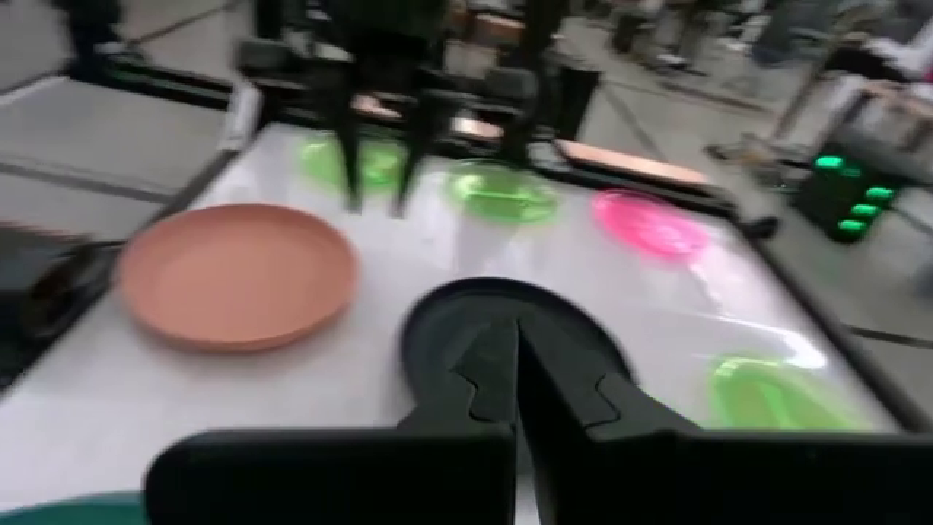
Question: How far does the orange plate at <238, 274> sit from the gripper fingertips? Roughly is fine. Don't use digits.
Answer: Thirty-eight centimetres

